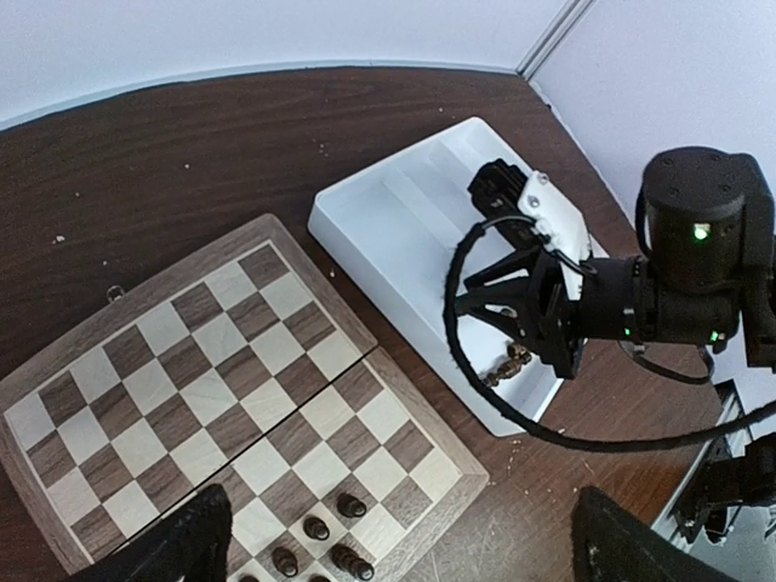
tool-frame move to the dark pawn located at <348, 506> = 3.5 cm left, 13.4 cm down, 10.3 cm forward
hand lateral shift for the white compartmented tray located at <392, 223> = 1.1 cm left
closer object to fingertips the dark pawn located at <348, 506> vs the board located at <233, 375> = the dark pawn
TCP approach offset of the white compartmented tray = 33.2 cm
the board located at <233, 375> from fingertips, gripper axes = 11.8 cm left, 6.9 cm down, 15.7 cm forward
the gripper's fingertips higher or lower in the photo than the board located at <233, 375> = lower
